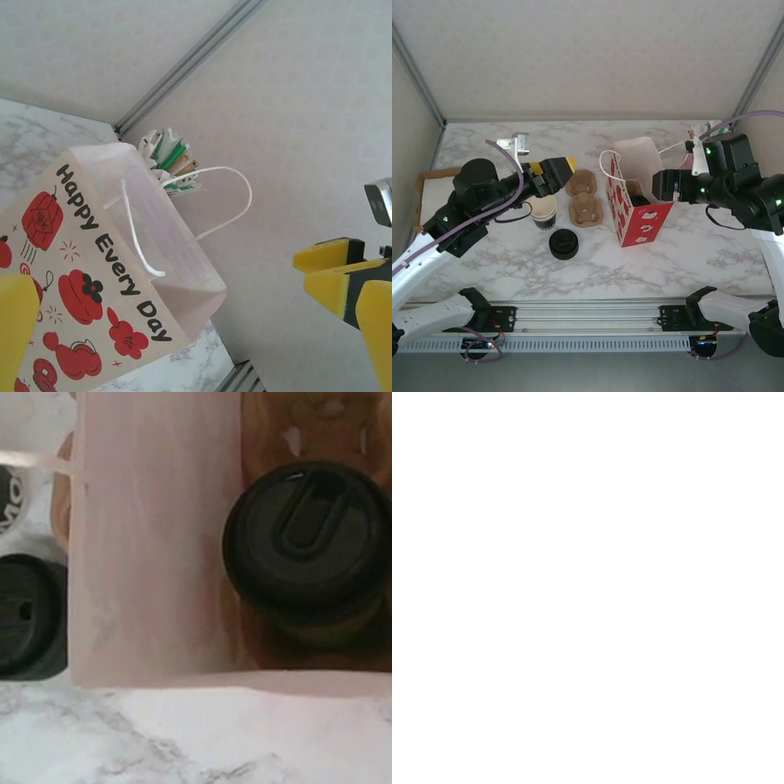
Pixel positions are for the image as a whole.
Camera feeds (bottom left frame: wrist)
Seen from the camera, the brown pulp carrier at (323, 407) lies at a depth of 0.473 m.
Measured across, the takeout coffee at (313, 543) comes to 0.086 m.
